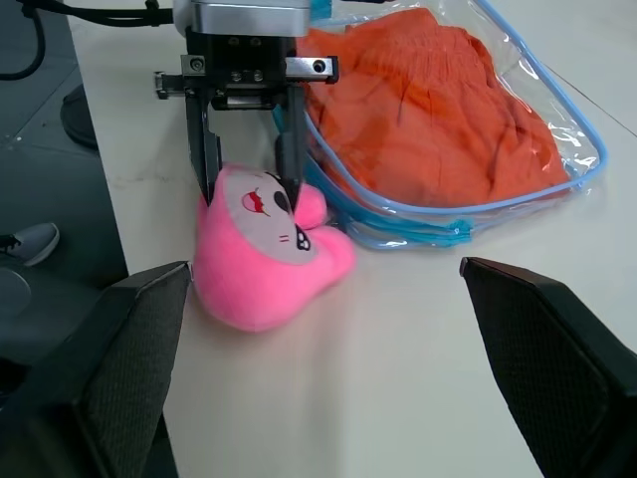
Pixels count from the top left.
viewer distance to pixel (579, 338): 6.2 cm
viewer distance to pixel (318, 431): 18.5 cm
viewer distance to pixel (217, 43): 18.1 cm
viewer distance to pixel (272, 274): 16.8 cm
